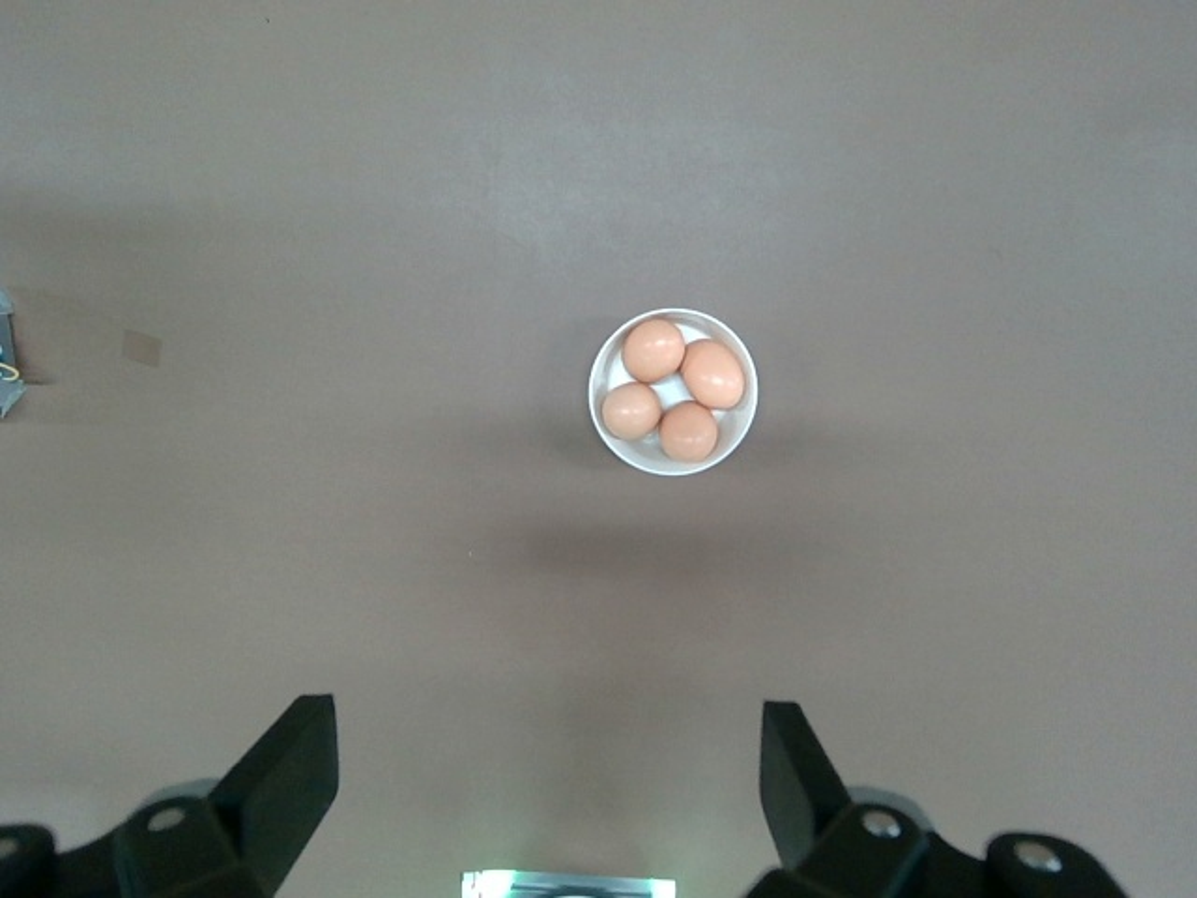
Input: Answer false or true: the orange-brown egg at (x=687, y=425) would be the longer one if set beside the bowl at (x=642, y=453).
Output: false
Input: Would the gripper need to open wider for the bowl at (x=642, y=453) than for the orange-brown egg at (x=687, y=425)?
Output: yes
